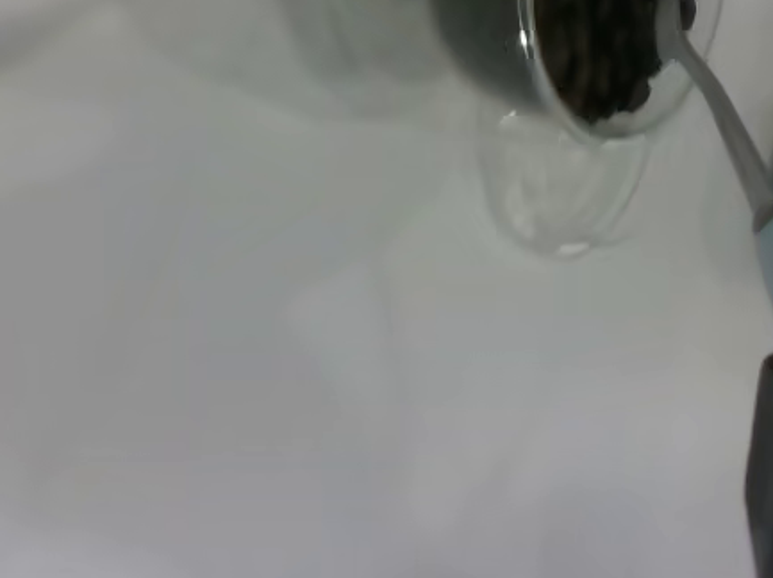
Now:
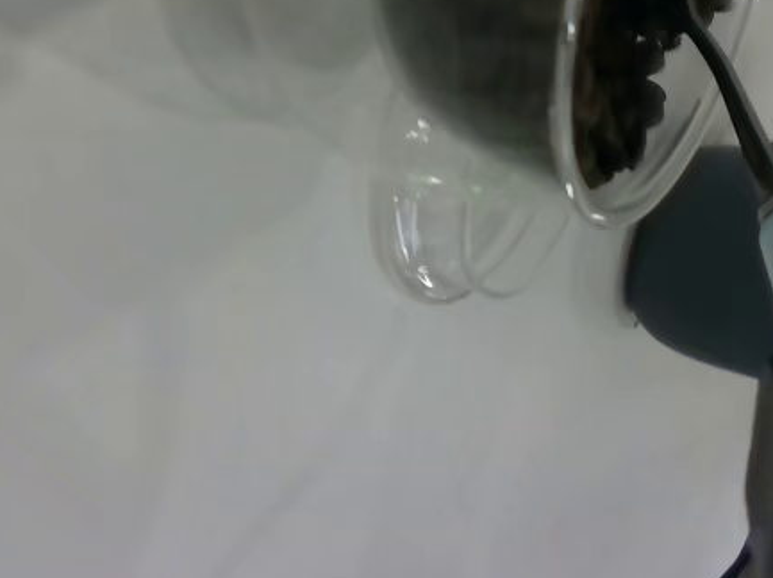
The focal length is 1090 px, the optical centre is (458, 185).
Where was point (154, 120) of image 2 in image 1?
[295, 127]
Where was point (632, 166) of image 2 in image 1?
[625, 106]
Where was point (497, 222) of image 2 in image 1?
[610, 191]
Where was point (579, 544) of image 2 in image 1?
out of view
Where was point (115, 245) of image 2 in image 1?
[282, 216]
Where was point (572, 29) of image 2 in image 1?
[519, 10]
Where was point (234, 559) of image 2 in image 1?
[419, 462]
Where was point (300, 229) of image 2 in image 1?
[425, 201]
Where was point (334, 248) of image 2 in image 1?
[457, 216]
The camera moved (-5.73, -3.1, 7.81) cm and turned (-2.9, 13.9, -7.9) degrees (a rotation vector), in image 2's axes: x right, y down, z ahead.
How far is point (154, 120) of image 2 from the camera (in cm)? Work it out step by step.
In image 1: (295, 127)
Lens distortion: small
Corrected for the turn = (295, 127) rotated by (2.9, -13.9, 7.9) degrees = (23, 23)
Shift in x = 23 - 154 = -131 px
Pixels from centre = 23 - 458 = -435 px
Depth = (focal length × move right - pixels from centre × move ahead) / shift = (1090 × (-5.73) - (-435) × 7.81) / (-131) = (-6245.7 - (-3397.35)) / (-131) = -2848.35 / (-131) = 21.7 cm
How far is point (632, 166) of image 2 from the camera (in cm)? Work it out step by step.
In image 1: (625, 106)
Lens distortion: small
Corrected for the turn = (625, 106) rotated by (2.9, -13.9, 7.9) degrees = (373, 57)
Shift in x = 373 - 632 = -259 px
Pixels from centre = 373 - 458 = -85 px
Depth = (focal length × move right - pixels from centre × move ahead) / shift = (1090 × (-5.73) - (-85) × 7.81) / (-259) = (-6245.7 - (-663.85)) / (-259) = -5581.85 / (-259) = 21.6 cm
